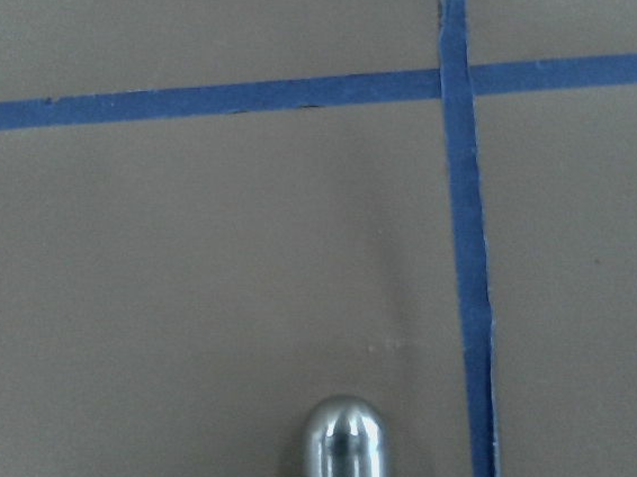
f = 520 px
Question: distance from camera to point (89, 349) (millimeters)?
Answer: around 168 mm

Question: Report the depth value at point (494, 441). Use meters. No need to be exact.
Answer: around 0.16 m

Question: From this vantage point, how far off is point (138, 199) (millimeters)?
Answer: around 170 mm

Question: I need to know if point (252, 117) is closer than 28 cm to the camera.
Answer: yes

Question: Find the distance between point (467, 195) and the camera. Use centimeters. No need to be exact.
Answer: around 17 cm

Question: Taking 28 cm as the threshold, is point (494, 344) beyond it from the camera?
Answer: no

